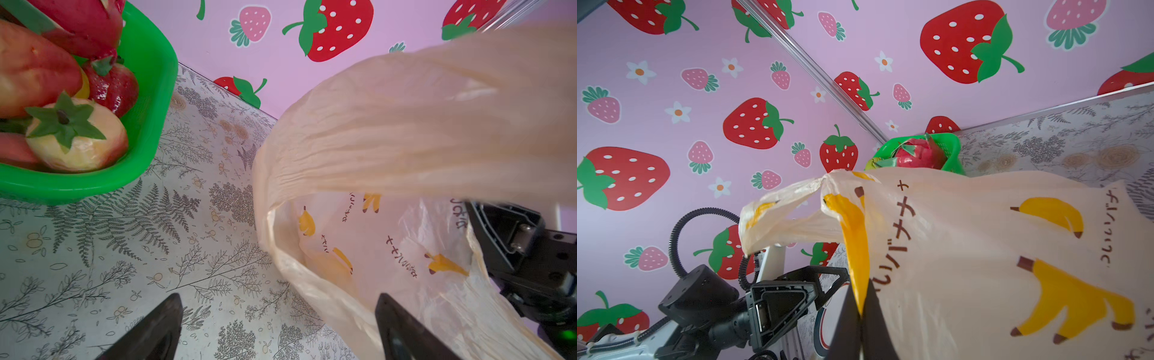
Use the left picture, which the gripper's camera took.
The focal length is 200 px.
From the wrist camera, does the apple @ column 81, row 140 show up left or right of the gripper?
Left.
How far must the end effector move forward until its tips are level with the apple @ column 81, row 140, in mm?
91 mm.
